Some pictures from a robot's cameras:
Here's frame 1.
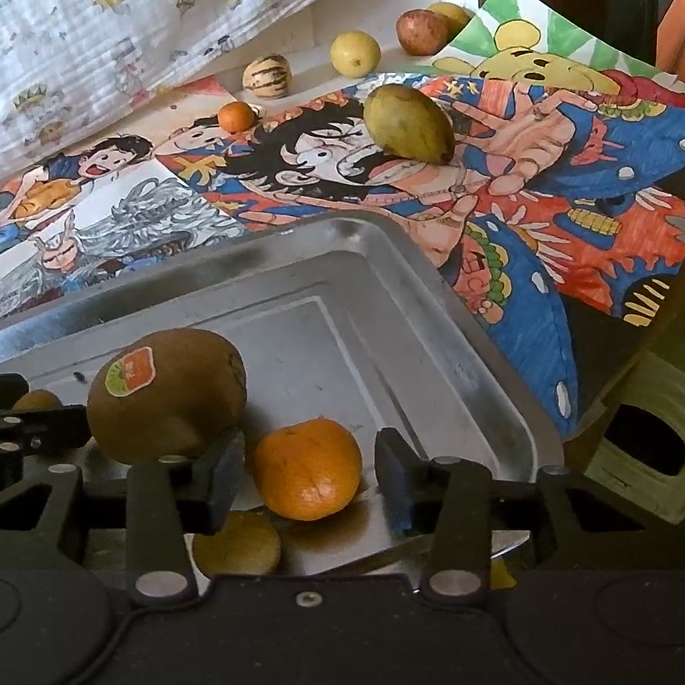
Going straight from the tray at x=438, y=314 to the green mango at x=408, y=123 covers 173 mm.
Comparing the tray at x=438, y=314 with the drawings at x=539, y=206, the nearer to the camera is the tray.
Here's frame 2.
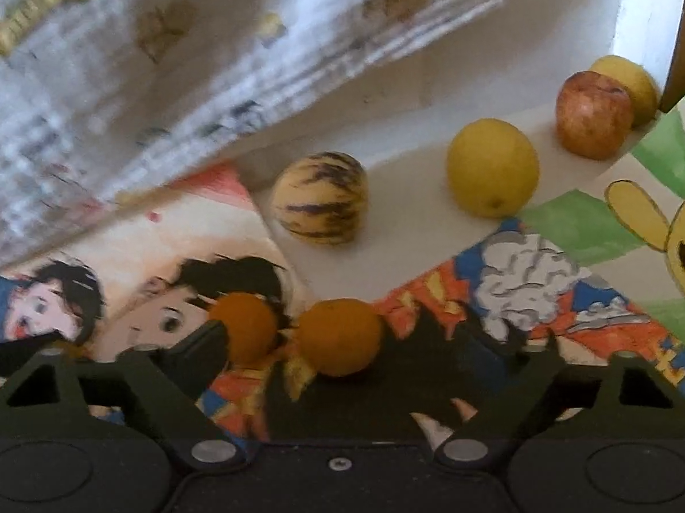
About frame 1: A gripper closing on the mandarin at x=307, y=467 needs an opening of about 36 mm.
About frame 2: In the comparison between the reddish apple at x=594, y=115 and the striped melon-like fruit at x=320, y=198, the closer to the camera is the striped melon-like fruit.
